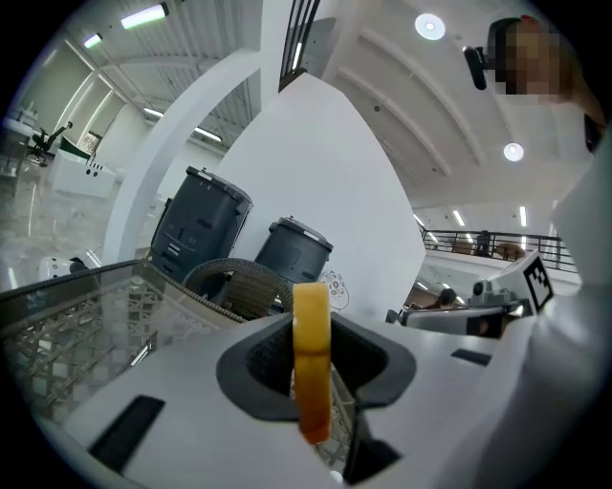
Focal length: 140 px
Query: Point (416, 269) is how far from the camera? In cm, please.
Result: Maybe 257.9 cm.
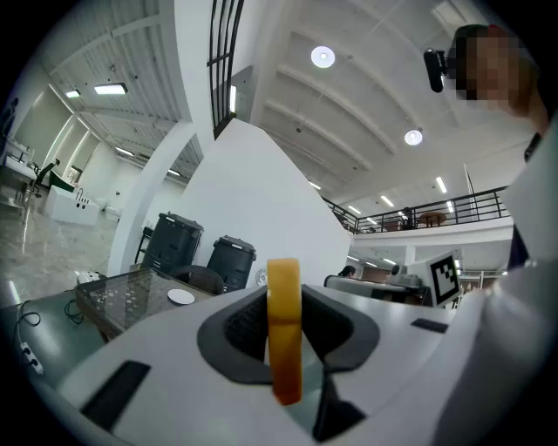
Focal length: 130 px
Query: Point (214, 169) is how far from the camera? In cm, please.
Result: Maybe 238.1 cm.
